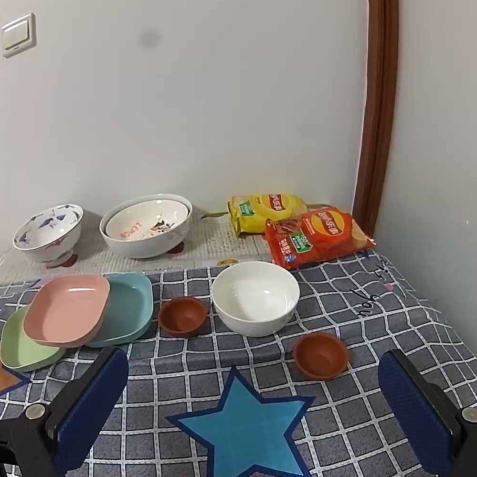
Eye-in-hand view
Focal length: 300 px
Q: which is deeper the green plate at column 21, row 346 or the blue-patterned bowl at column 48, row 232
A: The blue-patterned bowl.
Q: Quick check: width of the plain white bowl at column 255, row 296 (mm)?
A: About 119mm.
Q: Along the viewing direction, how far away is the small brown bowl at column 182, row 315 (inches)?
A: About 16.8in.
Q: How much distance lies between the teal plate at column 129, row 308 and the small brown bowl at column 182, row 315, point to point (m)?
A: About 0.097m.
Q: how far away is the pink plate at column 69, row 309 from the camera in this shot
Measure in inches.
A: About 15.6in.
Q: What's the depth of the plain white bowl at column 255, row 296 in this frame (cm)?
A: About 44.3cm.
